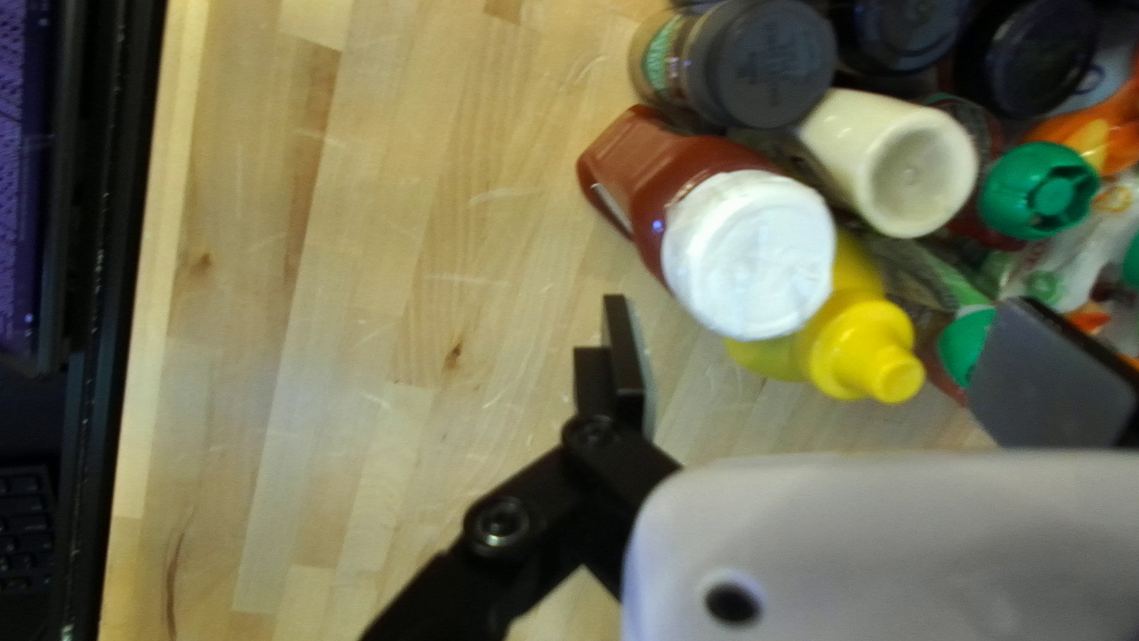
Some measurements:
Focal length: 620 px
End to end, the cream-capped bottle seen at 908,166 spans about 0.06 meters.
The distance between the lens and the cream-capped bottle seen at 908,166 is 0.20 meters.
From the narrow spout seen at 878,344 to the dark-capped spice jar seen at 766,66 it is 0.10 meters.
